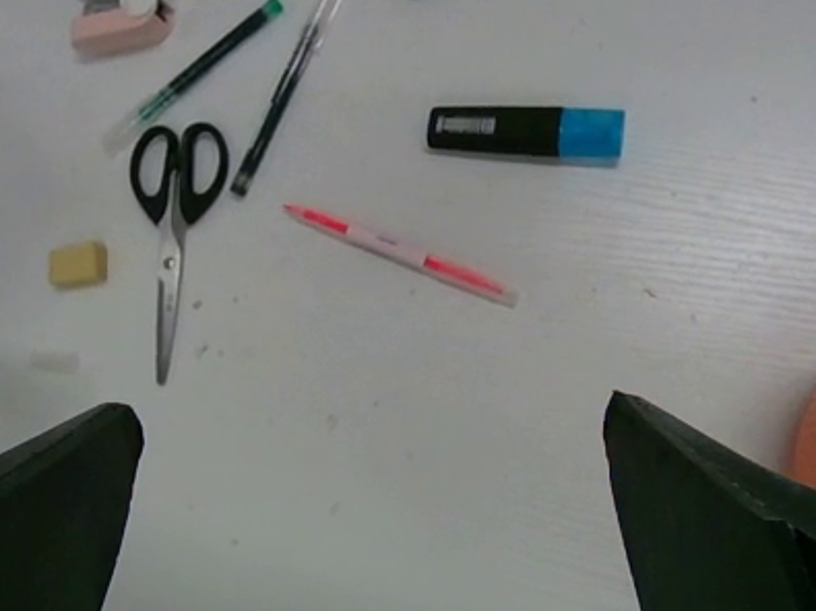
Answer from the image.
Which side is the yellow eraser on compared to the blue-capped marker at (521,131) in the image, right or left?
left

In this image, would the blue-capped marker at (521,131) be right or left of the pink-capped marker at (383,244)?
right

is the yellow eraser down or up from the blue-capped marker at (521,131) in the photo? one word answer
down

